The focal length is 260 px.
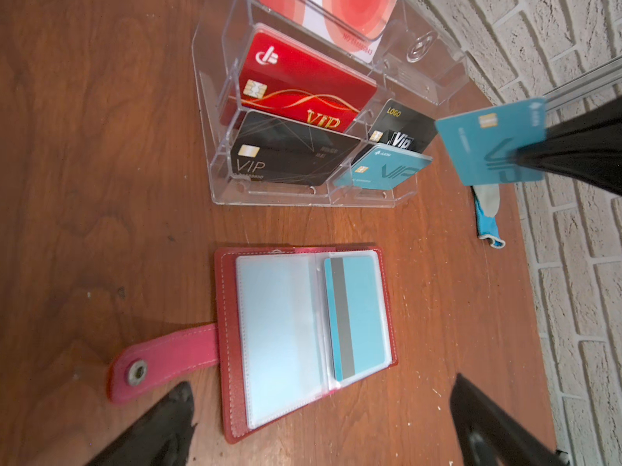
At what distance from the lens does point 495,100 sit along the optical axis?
640 mm

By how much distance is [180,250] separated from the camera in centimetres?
15.4

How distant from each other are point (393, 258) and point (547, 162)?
5.72 inches

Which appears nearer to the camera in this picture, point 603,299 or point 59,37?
point 59,37

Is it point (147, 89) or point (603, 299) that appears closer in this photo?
point (147, 89)

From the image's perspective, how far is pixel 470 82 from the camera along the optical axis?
0.55 meters

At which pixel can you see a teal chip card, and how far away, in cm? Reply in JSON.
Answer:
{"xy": [486, 141], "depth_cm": 17.0}

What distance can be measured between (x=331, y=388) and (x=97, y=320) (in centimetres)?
14.7

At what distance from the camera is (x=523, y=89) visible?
24.02 inches

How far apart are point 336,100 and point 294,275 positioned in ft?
0.37

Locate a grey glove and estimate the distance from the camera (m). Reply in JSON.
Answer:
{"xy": [488, 217], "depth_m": 0.452}

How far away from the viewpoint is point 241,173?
0.17 metres

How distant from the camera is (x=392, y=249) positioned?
275 mm

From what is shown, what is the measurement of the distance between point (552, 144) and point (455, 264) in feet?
0.76

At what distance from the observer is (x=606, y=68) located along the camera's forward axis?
21.24 inches

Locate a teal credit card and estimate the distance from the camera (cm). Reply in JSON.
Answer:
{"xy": [361, 319], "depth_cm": 21.2}

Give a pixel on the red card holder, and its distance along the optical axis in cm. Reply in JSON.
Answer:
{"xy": [226, 323], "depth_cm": 15.4}

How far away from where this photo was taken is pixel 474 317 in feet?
1.19

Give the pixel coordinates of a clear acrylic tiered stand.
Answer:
[421, 47]

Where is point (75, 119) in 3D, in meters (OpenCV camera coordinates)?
(-0.118, -0.053, 0.140)

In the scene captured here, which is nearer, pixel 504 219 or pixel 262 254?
pixel 262 254

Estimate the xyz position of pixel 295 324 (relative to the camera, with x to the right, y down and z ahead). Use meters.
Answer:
(-0.010, 0.059, 0.178)
